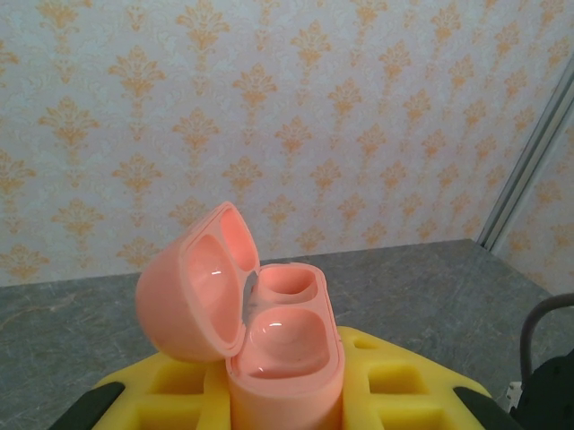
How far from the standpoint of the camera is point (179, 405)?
0.06m

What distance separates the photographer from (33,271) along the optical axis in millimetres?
465

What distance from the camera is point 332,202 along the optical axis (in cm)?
61.1

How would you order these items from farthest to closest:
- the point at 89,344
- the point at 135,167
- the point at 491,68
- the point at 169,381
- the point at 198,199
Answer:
the point at 491,68
the point at 198,199
the point at 135,167
the point at 89,344
the point at 169,381

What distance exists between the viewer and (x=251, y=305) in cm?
7.4

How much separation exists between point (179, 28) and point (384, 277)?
499 millimetres

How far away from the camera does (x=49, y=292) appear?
1.522 ft

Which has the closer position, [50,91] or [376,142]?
[50,91]

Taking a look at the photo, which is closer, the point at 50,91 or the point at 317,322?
the point at 317,322

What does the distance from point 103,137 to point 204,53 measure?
157mm

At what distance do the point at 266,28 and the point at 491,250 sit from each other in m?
0.73

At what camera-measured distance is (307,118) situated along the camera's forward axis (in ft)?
1.68

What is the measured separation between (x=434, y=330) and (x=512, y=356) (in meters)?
0.11

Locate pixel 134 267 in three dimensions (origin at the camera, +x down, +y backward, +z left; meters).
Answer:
(0.077, -0.522, 0.219)

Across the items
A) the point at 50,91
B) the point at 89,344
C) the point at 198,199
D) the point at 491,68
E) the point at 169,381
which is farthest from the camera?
the point at 491,68

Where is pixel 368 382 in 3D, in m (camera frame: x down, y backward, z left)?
(0.030, -0.062, -0.015)

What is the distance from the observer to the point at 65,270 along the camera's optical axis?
483mm

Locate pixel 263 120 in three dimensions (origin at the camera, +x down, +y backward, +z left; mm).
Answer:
(-132, -488, 27)

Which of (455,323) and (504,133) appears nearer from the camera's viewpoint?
(455,323)

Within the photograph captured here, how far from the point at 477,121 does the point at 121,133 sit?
1.992 feet

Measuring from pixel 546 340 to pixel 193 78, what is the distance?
65.4 centimetres

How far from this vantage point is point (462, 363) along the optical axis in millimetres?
483

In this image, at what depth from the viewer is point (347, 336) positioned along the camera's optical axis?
0.08 m
